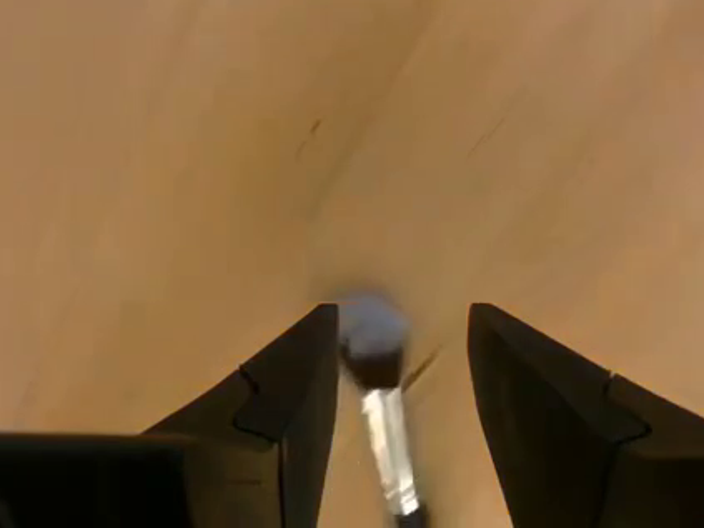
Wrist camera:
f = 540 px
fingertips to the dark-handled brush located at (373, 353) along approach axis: 45 millimetres
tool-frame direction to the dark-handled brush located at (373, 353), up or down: down
